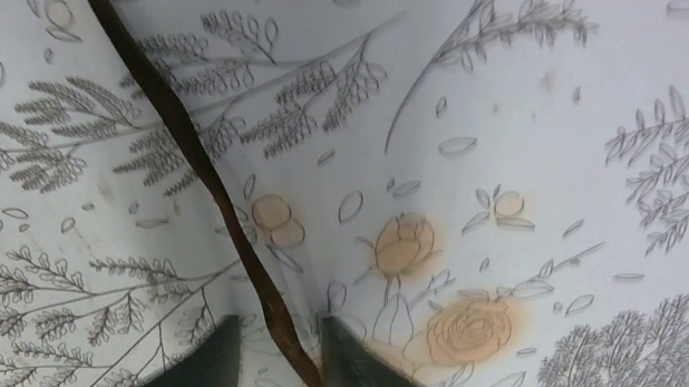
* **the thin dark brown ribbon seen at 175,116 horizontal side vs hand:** Left.
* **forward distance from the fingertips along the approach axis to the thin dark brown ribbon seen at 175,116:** 2 cm.
